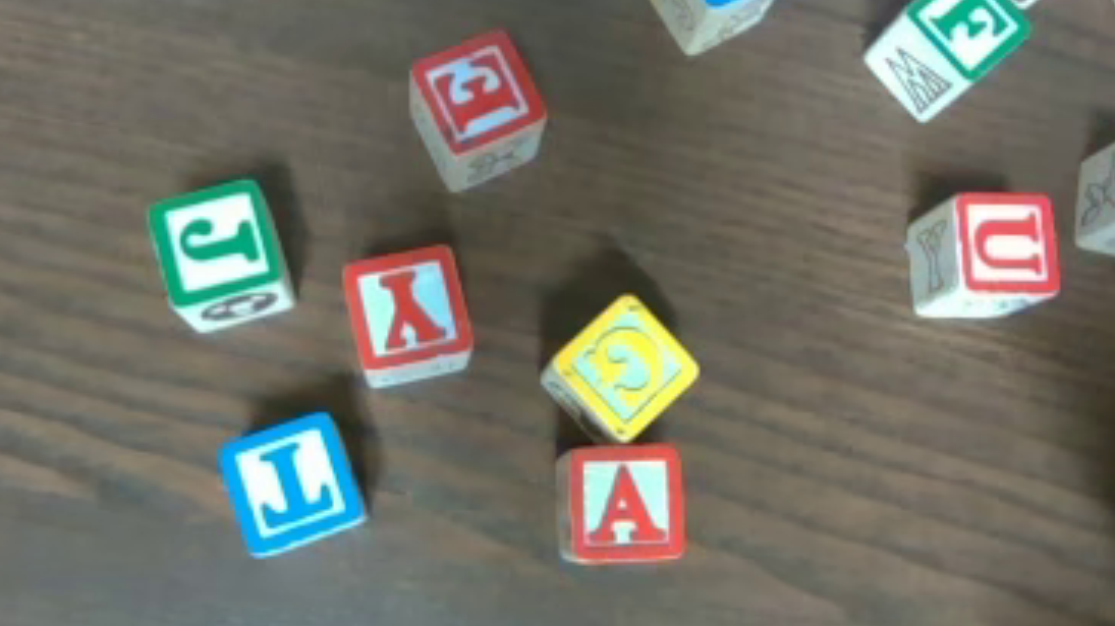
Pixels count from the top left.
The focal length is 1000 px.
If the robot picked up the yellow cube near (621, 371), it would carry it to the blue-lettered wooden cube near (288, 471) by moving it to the left in the frame.
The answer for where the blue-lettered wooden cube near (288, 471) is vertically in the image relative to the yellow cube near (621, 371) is down.
